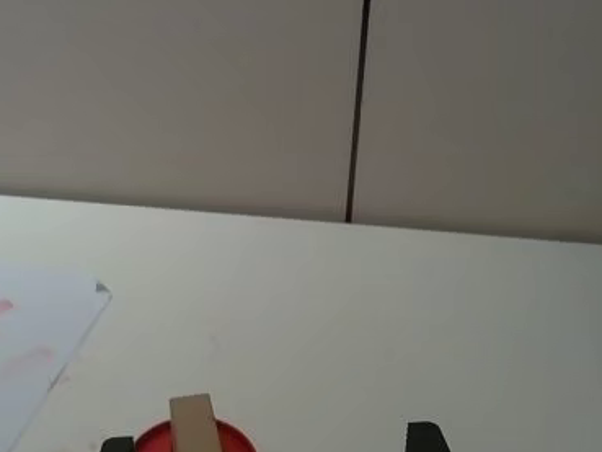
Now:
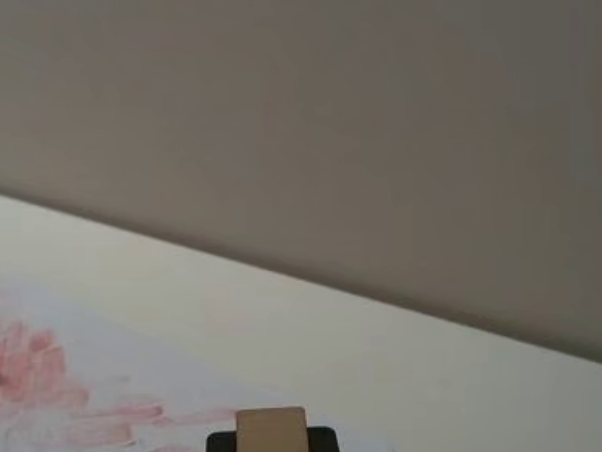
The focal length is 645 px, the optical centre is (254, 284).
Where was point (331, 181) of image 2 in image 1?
[33, 104]
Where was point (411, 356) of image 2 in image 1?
[118, 225]
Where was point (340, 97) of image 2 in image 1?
[19, 32]
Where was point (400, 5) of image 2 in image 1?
out of view
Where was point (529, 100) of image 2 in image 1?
[147, 15]
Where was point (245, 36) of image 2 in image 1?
out of view
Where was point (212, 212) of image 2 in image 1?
out of view
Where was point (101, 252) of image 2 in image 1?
out of view
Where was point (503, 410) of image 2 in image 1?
[184, 245]
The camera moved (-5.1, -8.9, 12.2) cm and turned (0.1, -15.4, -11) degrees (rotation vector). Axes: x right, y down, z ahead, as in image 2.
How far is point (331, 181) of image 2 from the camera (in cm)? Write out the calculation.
Same point in image 1: (33, 104)
Lens distortion: small
Without the rotation = (33, 104) rotated by (-0.1, 15.4, 11) degrees = (249, 92)
Shift in y = 92 - 181 = -89 px
Pixels from centre = 92 - 284 = -192 px
Depth = (focal length * move down - pixels from centre * move ahead) / shift = (645 * (-8.9) - (-192) * 12.2) / (-89) = (-5740.5 - (-2342.4)) / (-89) = -3398.1 / (-89) = 38.2 cm
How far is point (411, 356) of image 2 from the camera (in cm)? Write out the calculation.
Same point in image 1: (118, 225)
Lens distortion: small
Without the rotation = (118, 225) rotated by (-0.1, 15.4, 11) degrees = (306, 219)
Shift in y = 219 - 356 = -137 px
Pixels from centre = 219 - 284 = -65 px
Depth = (focal length * move down - pixels from centre * move ahead) / shift = (645 * (-8.9) - (-65) * 12.2) / (-137) = (-5740.5 - (-793)) / (-137) = -4947.5 / (-137) = 36.1 cm
